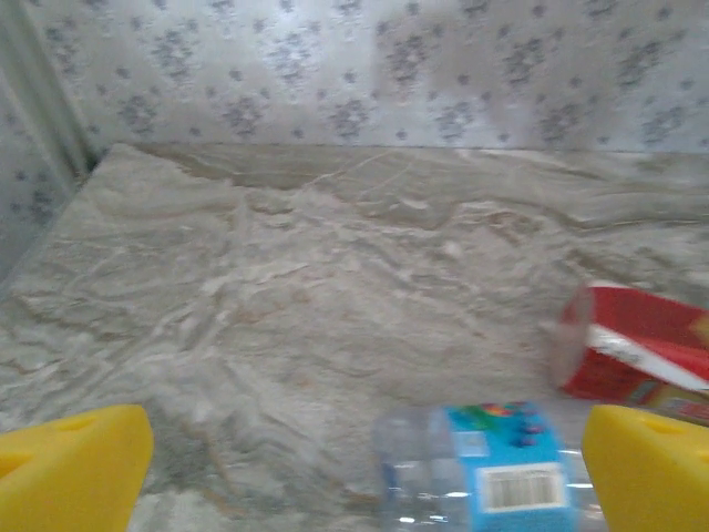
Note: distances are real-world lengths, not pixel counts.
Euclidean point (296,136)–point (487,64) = 8.5 inches
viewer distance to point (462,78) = 17.4 inches
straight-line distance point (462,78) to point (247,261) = 11.2 inches
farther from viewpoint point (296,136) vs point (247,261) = Point (296,136)
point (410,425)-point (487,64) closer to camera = Point (410,425)
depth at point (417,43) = 16.5 inches
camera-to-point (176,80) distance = 17.5 inches
